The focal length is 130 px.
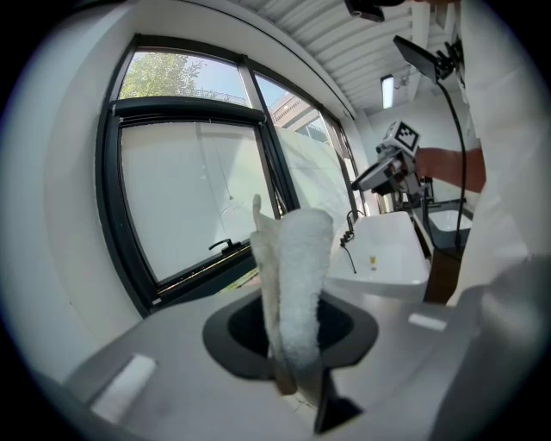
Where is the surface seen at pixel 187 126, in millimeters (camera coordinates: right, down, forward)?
(-451, -449, 481)

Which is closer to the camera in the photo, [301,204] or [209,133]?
[209,133]

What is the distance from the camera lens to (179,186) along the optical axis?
484mm

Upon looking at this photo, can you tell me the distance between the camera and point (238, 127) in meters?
0.69

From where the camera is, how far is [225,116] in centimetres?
59.2

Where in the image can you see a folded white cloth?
(293,283)

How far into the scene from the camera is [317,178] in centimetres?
124.2

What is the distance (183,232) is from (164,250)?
4.47 inches

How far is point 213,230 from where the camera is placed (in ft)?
1.95

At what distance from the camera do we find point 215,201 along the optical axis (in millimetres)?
606

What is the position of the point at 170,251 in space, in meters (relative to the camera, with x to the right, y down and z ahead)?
(-0.464, 0.147, 0.454)

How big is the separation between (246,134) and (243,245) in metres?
0.67

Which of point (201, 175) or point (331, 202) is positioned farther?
point (331, 202)

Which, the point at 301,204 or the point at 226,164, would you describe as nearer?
the point at 226,164

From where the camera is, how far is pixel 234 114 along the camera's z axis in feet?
2.01

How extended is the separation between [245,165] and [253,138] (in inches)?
8.67

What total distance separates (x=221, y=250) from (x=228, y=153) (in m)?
0.52

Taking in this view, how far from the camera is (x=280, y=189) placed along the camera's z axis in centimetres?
82.8
